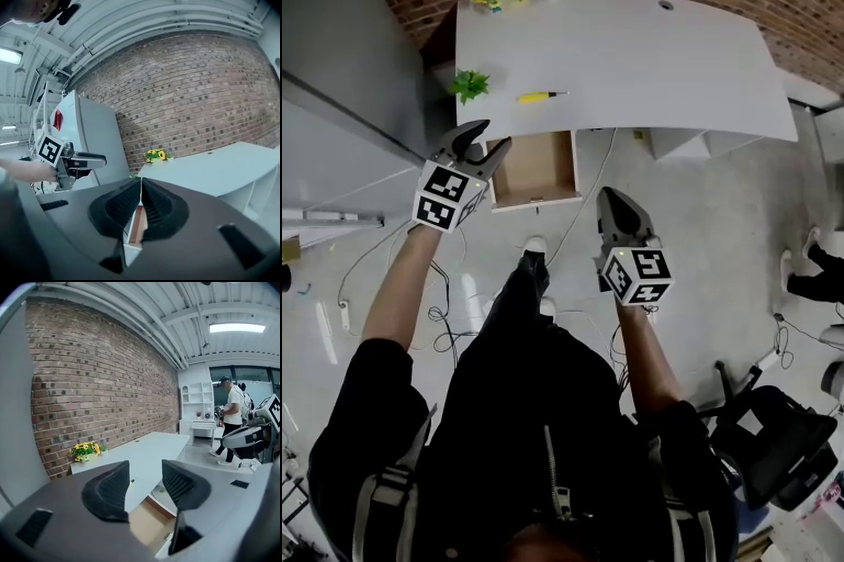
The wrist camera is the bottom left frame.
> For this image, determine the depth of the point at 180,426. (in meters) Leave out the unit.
2.22
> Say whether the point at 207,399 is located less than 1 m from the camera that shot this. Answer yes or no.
no
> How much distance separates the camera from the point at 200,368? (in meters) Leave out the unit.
2.02
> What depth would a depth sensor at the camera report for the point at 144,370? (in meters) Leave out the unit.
1.18
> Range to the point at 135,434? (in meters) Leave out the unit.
1.08
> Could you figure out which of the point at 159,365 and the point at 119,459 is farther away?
point at 159,365
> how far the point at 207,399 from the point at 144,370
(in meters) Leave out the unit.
2.06
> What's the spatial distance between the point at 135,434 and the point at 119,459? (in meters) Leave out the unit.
0.50
